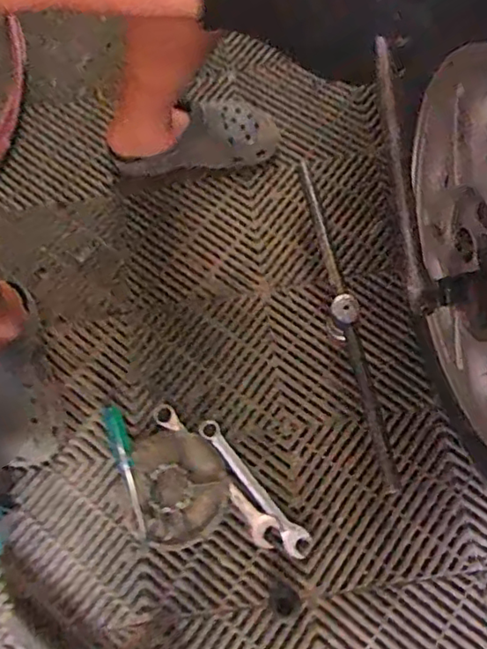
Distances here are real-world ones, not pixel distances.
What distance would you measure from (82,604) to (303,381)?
382 millimetres

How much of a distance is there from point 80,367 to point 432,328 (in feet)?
1.577

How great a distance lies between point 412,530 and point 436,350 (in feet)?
0.723

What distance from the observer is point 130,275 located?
87.4 cm

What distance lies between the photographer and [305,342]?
0.813 meters

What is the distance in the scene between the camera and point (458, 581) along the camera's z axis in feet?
2.270

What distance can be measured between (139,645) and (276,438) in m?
0.285

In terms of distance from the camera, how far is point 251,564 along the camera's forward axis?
0.725m

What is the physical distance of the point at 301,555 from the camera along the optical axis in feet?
2.360

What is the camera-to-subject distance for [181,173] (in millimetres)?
918

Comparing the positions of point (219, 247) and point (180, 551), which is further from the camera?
point (219, 247)

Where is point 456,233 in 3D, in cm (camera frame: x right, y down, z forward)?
(22.0, -9.4, 59.2)

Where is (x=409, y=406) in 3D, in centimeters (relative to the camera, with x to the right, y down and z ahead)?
(22.0, 10.7, 77.0)

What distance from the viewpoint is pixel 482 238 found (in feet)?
1.752

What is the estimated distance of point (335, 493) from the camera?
74.1 cm

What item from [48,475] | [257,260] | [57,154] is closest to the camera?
[48,475]

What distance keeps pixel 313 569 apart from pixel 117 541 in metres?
0.245

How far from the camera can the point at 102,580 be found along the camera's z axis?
737mm

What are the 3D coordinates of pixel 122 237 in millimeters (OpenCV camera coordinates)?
(-184, -135, 903)

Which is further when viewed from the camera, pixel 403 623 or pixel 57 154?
pixel 57 154

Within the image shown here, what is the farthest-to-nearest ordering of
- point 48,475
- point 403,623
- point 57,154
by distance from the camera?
point 57,154 → point 48,475 → point 403,623

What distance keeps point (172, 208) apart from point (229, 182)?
0.097 m
